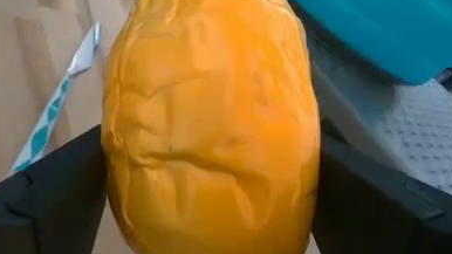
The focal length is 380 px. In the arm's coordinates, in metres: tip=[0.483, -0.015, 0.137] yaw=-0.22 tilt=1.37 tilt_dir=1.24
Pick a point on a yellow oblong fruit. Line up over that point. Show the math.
Yellow oblong fruit: pixel (211, 111)
Where the gripper would land: (210, 139)
Error right in the image ≈ -0.016 m
Error up in the image ≈ -0.021 m (as if seen from straight overhead; perspective puts the point's pixel above the landing spot)
Image right, in the arm's axes = (cos(yaw), sin(yaw)) = (cos(-0.22), sin(-0.22)) = (0.976, -0.218)
Image up, in the arm's axes = (-sin(yaw), cos(yaw)) = (0.218, 0.976)
Move = error right × image right + error up × image up = -0.016 × (0.976, -0.218) + (-0.021) × (0.218, 0.976) = (-0.020, -0.017) m
Target = tip + move = (0.483, -0.015) + (-0.020, -0.017) = (0.463, -0.032) m
Length of the move = √((-0.020)² + (-0.017)²) = 0.026 m
Lined up already (within 0.02 m)? 0.026 ≥ 0.02, so no
